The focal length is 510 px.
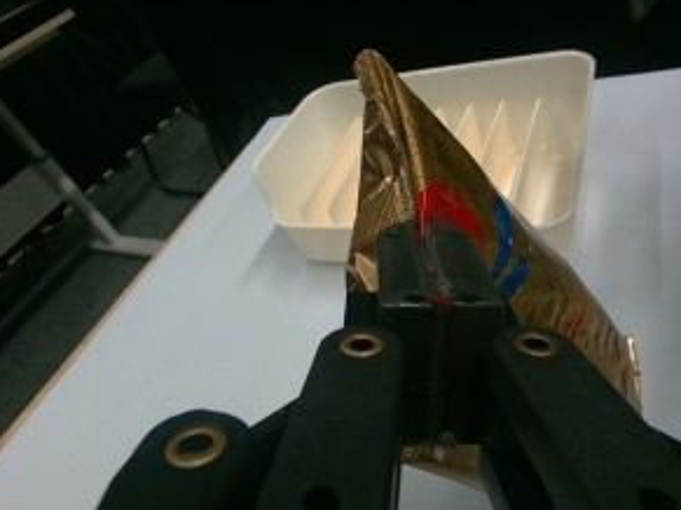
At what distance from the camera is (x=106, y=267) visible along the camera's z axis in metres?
1.821

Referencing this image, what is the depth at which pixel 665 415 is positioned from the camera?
0.246 meters

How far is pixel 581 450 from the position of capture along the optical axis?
0.053 metres

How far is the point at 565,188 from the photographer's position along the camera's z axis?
13.46 inches

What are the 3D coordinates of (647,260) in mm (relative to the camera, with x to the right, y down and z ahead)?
(197, 4, 313)

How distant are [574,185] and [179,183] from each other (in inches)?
78.02

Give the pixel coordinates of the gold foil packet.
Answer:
[462, 218]

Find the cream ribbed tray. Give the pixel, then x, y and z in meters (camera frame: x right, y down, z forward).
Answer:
(530,162), at (0.127, -0.062, 0.333)

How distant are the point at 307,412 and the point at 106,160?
2.557m

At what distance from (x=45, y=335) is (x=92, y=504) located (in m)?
1.527

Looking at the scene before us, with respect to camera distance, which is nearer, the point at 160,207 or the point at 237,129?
the point at 237,129

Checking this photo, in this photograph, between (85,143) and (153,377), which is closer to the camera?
(153,377)

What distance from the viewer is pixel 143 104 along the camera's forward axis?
248.9 cm

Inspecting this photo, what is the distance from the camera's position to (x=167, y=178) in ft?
7.110

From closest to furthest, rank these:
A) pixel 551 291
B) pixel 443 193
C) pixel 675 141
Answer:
pixel 443 193
pixel 551 291
pixel 675 141

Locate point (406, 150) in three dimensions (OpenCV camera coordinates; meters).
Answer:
(0.016, -0.025, 0.119)

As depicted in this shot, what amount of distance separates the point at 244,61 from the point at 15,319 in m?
1.184

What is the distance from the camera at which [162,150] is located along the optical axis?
239.9 cm

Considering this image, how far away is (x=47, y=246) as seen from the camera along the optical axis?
2083 mm
